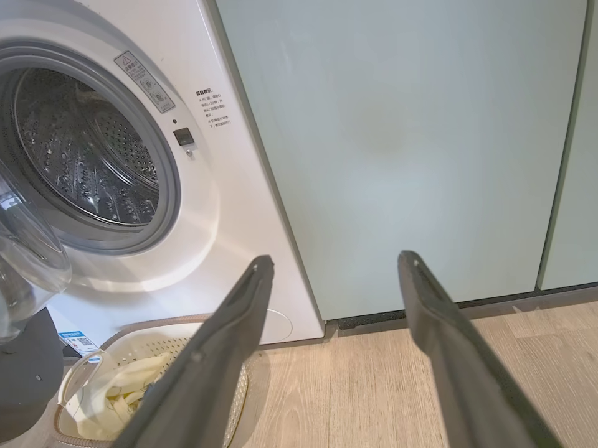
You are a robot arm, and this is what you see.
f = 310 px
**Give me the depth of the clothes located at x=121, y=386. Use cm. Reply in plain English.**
The clothes located at x=121, y=386 sits about 54.5 cm away.

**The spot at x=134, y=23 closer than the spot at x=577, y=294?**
Yes

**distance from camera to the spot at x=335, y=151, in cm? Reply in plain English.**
Looks like 41.8 cm.

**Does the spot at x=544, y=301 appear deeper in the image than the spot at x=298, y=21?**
Yes

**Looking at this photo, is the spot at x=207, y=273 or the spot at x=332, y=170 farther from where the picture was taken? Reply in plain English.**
I'd go with the spot at x=207, y=273.

